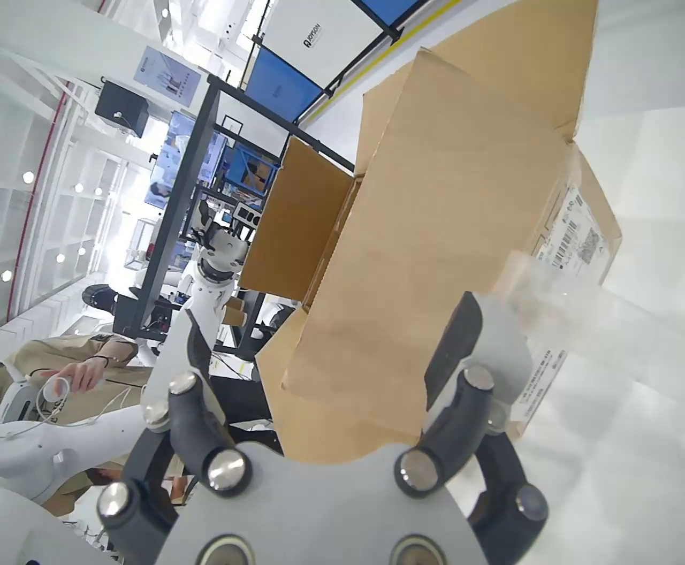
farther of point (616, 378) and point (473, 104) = point (616, 378)
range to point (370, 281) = 6.9 inches
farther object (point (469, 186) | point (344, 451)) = point (344, 451)
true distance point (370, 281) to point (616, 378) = 10.1 inches
